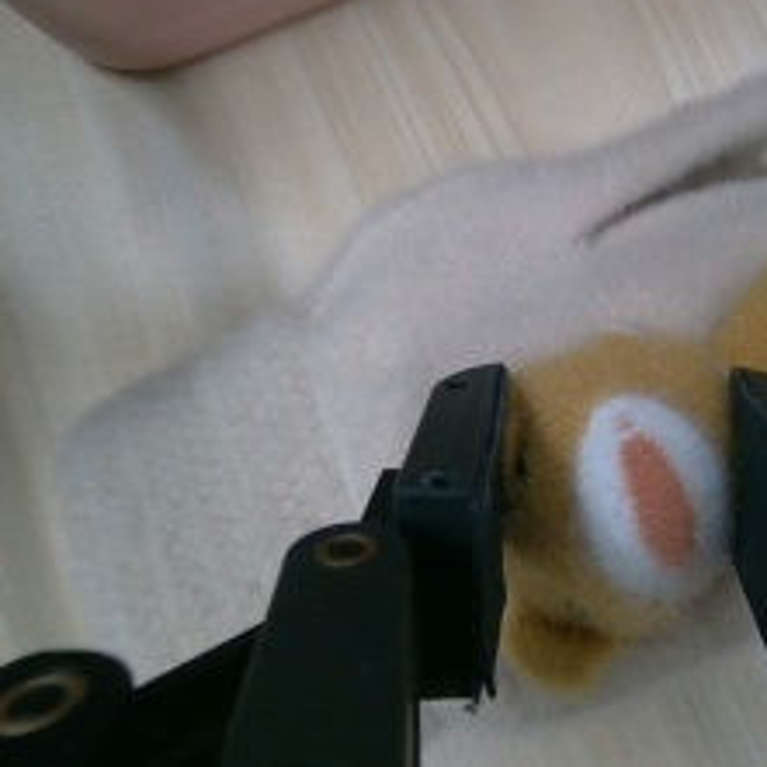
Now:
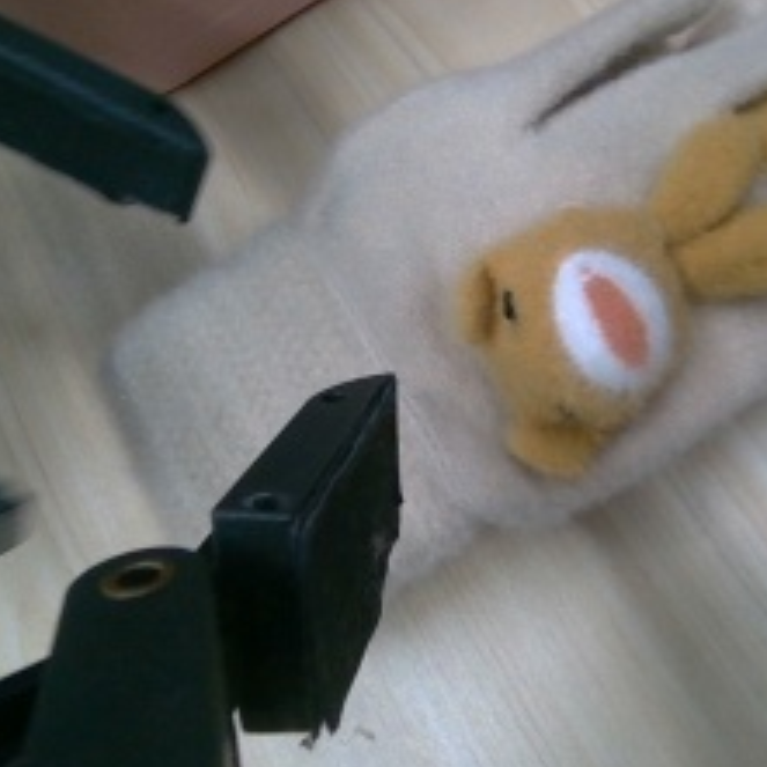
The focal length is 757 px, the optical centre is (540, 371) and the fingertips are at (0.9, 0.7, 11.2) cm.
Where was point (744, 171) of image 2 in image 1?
out of view
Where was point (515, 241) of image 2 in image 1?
[542, 370]
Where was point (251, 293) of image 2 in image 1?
[233, 394]
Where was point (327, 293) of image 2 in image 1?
[316, 409]
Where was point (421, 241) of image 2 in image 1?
[429, 362]
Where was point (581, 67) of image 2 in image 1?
[655, 174]
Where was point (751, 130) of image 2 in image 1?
out of view
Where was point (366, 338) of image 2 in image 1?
[349, 472]
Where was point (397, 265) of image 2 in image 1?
[395, 389]
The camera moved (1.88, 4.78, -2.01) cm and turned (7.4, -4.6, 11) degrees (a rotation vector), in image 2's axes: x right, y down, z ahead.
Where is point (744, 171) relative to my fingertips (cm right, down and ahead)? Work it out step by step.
Same point in image 1: out of view, so can't triangulate
Estimated depth: about 14.5 cm
Right of the camera = (x - centre x) * depth / focal length = (744 - 540) * 14.5 / 757 = 3.9 cm
Down from the camera = (y - centre y) * depth / focal length = (171 - 371) * 14.5 / 757 = -3.8 cm
From the fingertips = (right, down, depth) - fingertips = (3.9, -3.8, 14.5) - (0.9, 0.7, 11.2) = (3.0, -4.5, 3.3) cm
Between the fingers? no
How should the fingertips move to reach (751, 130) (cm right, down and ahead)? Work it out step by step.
Same point in image 1: out of view, so can't triangulate
Estimated depth: about 15.0 cm
Right of the camera = (x - centre x) * depth / focal length = (751 - 540) * 15.0 / 757 = 4.2 cm
Down from the camera = (y - centre y) * depth / focal length = (130 - 371) * 15.0 / 757 = -4.8 cm
From the fingertips = (right, down, depth) - fingertips = (4.2, -4.8, 15.0) - (0.9, 0.7, 11.2) = (3.3, -5.5, 3.8) cm
Between the fingers? no
